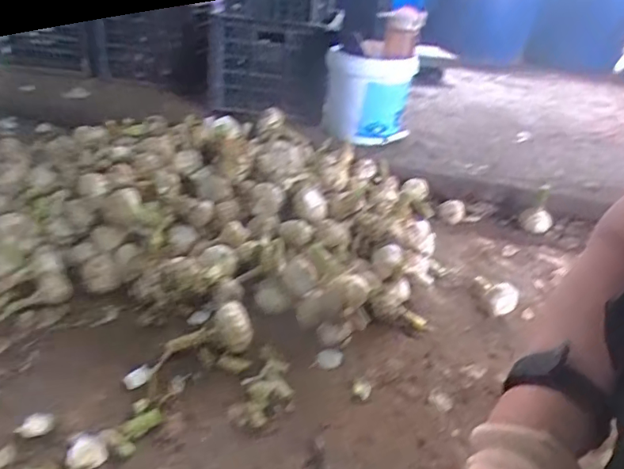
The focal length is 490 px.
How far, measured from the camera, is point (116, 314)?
77.9cm

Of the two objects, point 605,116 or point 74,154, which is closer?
point 74,154

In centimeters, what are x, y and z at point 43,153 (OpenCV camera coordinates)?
(-63.8, -19.3, 116.4)

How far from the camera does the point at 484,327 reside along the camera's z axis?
808 millimetres

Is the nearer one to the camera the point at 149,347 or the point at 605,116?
the point at 149,347

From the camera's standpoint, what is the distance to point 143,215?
0.850 m

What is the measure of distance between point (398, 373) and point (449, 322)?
0.534ft

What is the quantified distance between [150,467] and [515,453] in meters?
0.416

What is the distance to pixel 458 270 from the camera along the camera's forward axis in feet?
3.135

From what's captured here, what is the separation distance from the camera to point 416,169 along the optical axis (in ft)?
3.917

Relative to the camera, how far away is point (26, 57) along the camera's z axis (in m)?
1.511

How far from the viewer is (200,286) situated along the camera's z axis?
764 millimetres

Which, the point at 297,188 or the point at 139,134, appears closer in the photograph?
the point at 297,188

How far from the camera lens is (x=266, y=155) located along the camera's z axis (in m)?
1.051

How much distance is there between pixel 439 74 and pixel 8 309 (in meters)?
1.670

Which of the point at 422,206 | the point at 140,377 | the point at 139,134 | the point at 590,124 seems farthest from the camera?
the point at 590,124

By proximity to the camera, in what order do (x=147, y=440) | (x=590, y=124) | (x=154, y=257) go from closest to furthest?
(x=147, y=440)
(x=154, y=257)
(x=590, y=124)

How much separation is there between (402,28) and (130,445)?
98.9 cm

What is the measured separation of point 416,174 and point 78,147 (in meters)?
0.815

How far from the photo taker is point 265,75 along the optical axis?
132.9cm

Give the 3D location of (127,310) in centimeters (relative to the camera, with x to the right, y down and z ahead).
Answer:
(-29.5, 12.2, 78.6)

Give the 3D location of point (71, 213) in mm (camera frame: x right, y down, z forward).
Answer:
(-415, -36, 846)

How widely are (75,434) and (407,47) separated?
3.330ft
